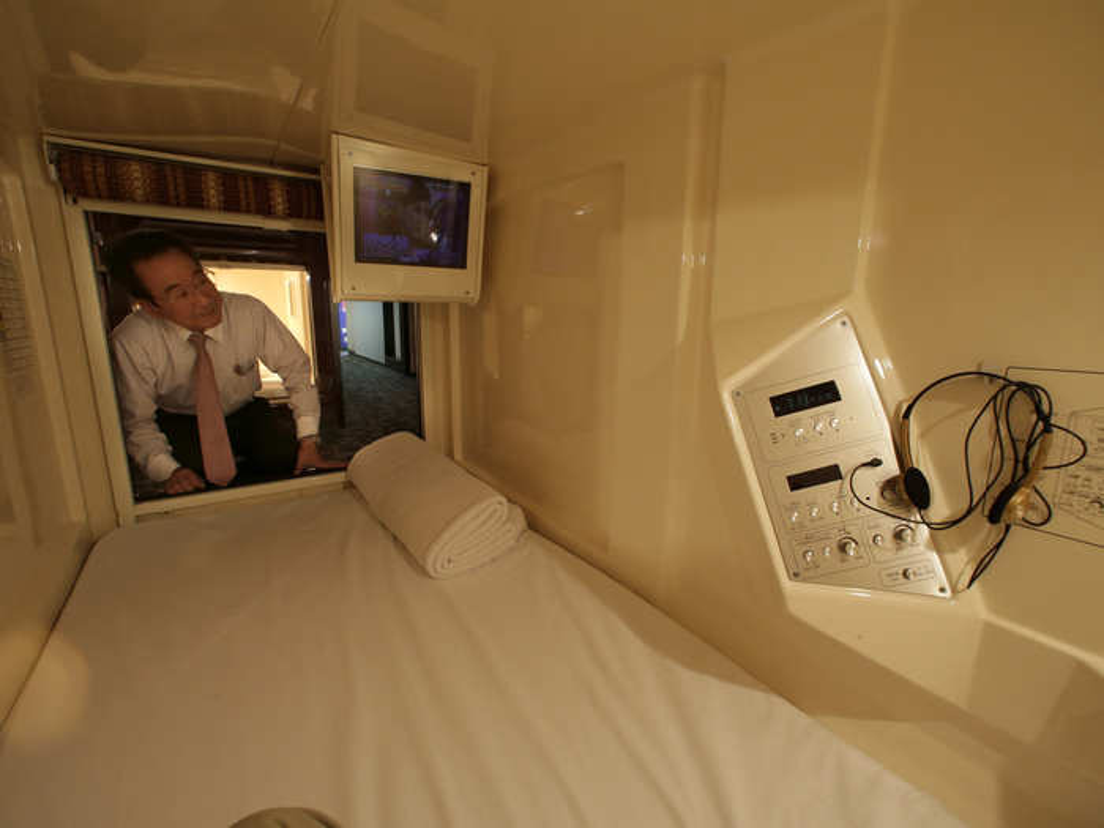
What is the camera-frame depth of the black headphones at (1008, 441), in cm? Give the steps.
Edge pixels: (896, 428), (1059, 428)
Physical size parallel to the image plane ≈ 20.3 cm
Size in the image = 1059 − 896 = 163 px
Focal length ≈ 460 px
Depth = focal length × physical size / size in the image = 460 × 20.3 / 163 = 57.3 cm
